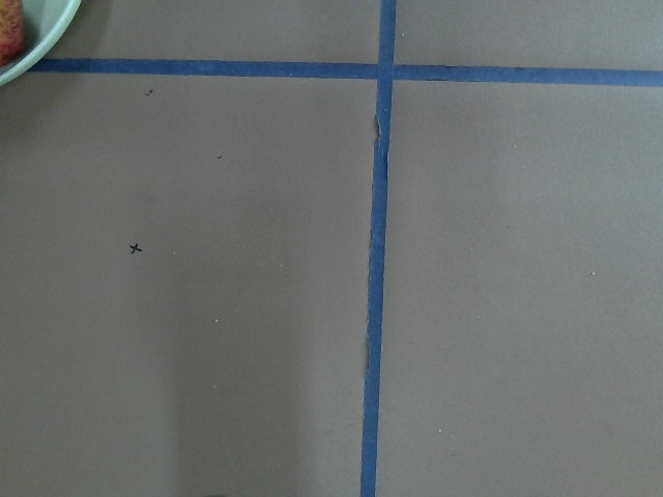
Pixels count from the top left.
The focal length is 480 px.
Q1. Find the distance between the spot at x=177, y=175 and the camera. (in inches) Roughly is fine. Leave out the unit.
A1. 13

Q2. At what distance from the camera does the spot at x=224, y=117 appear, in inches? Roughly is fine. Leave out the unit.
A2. 13

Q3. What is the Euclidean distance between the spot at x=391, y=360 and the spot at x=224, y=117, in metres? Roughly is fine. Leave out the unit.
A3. 0.20

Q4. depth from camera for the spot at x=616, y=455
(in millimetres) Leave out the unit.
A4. 324

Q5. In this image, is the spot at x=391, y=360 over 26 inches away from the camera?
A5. nope

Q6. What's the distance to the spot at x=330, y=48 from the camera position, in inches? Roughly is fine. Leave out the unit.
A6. 13

